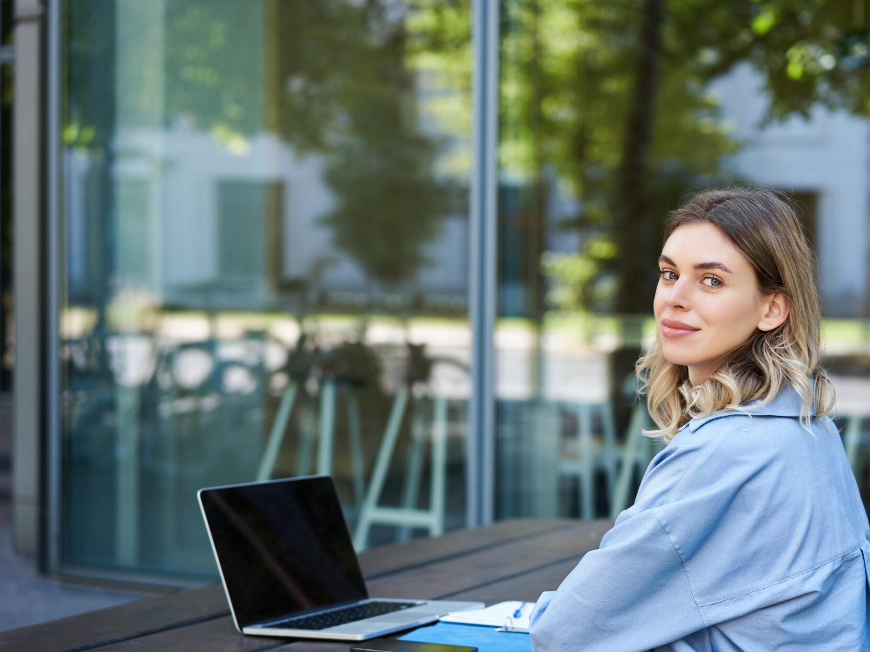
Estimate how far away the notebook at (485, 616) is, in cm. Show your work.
Edges: (441, 618), (530, 622)
Real size ≈ 12.9 cm
Size in pixels = √((530 − 441)² + (622 − 618)²) = 89 px
Focal length ≈ 2480 px
Depth = focal length × real size ÷ size in pixels = 2480 × 12.9 ÷ 89 = 359.5 cm
